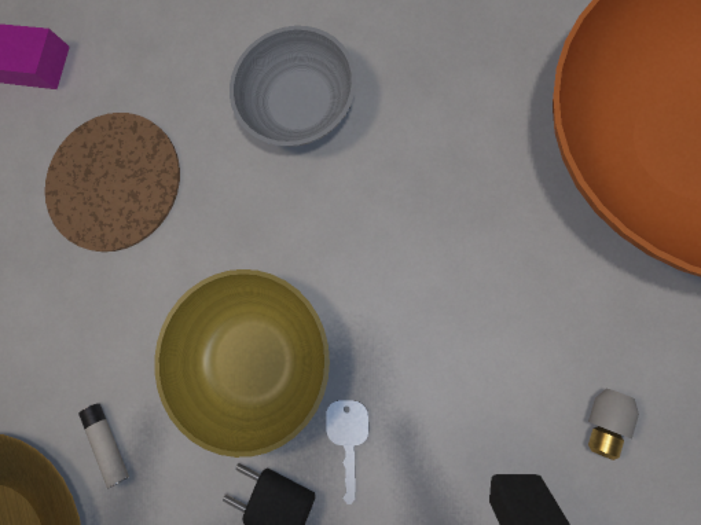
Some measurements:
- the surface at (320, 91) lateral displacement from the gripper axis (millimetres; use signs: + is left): -35
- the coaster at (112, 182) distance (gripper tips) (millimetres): 342
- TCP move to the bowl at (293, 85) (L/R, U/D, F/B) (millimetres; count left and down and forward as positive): [-16, -67, 326]
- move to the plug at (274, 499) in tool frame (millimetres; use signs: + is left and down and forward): [-4, 160, 195]
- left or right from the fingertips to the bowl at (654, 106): right
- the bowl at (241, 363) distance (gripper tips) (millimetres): 268
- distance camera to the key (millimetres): 371
